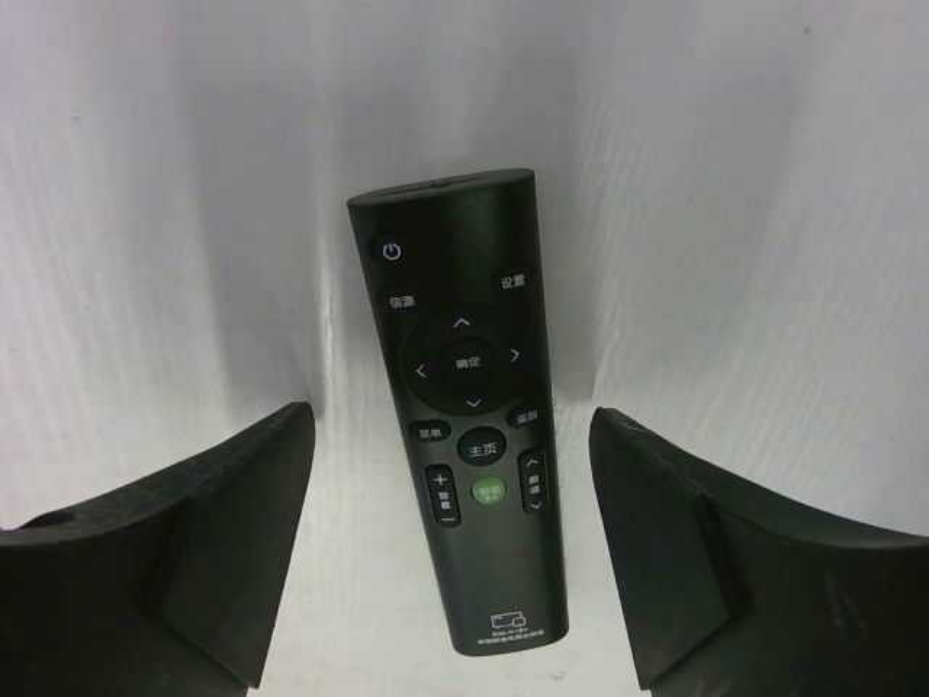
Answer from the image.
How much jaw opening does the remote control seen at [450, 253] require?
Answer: Roughly 3.7 cm.
